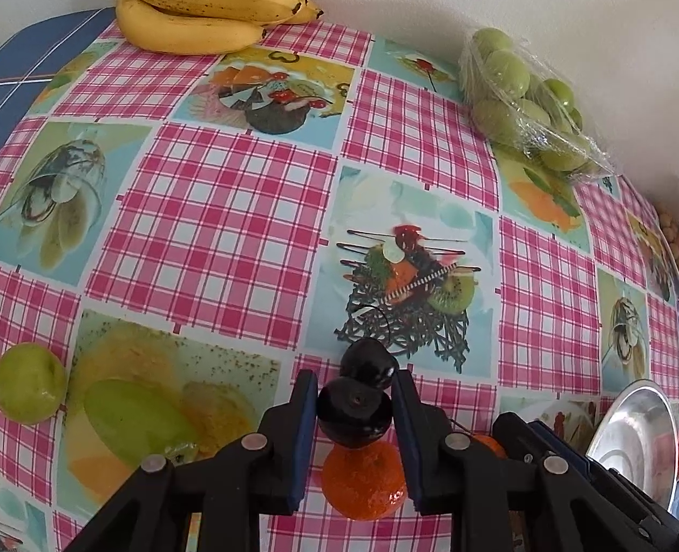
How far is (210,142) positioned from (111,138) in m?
0.076

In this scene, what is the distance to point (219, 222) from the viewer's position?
17.5 cm

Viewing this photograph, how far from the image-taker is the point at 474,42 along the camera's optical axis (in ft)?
0.755

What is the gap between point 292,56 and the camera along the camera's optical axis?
9.61 inches

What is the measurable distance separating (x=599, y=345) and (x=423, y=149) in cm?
22.1

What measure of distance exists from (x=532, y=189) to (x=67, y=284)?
1.149 feet

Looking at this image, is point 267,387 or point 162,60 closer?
point 267,387

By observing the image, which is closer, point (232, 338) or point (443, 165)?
point (232, 338)

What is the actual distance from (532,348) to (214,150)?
249mm

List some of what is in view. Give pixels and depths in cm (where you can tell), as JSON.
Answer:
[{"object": "loose green fruit", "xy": [29, 383]}, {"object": "orange mandarin", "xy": [364, 479], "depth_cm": 11.7}, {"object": "dark plum", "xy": [353, 419], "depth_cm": 11.0}]

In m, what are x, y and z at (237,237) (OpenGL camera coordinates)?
(-0.055, 0.021, -0.174)

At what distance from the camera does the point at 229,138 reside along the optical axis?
0.194 m

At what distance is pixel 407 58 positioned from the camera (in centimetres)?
28.4

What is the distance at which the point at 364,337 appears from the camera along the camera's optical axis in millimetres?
172

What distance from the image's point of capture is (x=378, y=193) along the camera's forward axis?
0.205 metres

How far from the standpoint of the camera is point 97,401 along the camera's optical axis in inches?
4.20

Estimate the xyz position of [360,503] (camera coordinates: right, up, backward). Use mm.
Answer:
(8, -94, -115)

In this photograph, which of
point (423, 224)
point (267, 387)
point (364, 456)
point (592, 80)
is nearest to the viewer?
point (364, 456)
